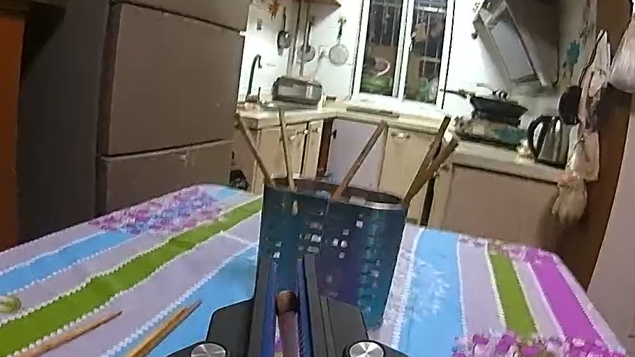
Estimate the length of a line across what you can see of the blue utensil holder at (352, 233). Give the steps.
Real span ~ 14.2 cm
Opposite edges: (260, 234), (395, 265)
Span in pixels = sqrt((395 - 260)**2 + (265 - 234)**2) = 139 px
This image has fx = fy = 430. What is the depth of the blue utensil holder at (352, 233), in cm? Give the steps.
Depth = focal length * real span / span in pixels = 430 * 14.2 / 139 = 43.9 cm
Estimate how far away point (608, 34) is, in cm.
115.8
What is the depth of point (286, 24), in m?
3.34
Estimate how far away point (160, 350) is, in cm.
34.6
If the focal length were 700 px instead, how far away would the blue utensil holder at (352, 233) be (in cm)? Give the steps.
Depth = focal length * real span / span in pixels = 700 * 14.2 / 139 = 71.5 cm
